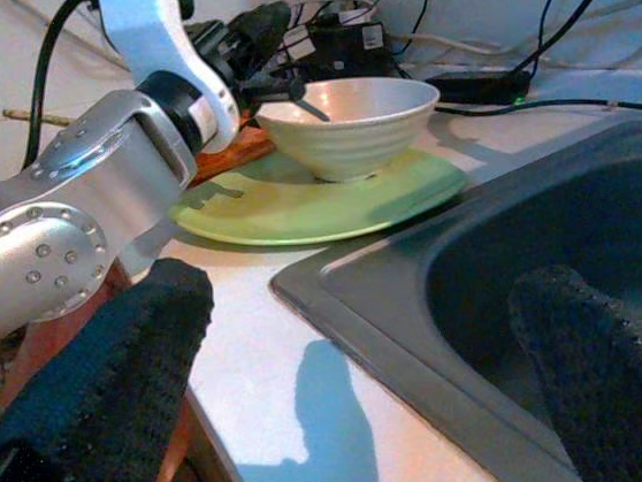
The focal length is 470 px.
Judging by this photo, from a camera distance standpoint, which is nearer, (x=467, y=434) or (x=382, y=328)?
(x=467, y=434)

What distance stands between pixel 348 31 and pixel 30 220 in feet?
2.139

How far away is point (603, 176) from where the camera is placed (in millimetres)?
380

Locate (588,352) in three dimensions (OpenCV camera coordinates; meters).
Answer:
(0.044, 0.018, 0.074)

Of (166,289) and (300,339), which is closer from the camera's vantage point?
(166,289)

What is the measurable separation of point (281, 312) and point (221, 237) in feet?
0.309

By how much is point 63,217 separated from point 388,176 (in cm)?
25.9

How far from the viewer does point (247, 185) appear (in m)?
0.423

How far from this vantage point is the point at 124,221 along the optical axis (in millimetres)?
234

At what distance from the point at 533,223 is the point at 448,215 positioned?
80 millimetres

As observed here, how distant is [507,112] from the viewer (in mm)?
539

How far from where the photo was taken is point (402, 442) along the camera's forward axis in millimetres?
175

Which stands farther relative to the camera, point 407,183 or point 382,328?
point 407,183

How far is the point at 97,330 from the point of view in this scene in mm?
72

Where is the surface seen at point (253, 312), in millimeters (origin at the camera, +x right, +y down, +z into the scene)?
(-38, 41, 265)

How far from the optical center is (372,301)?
0.836ft

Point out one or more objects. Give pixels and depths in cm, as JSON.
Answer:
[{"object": "pale green plate", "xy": [312, 208], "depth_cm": 36.4}, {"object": "white ribbed bowl", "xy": [344, 125], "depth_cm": 33.9}]

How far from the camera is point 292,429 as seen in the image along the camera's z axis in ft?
0.623
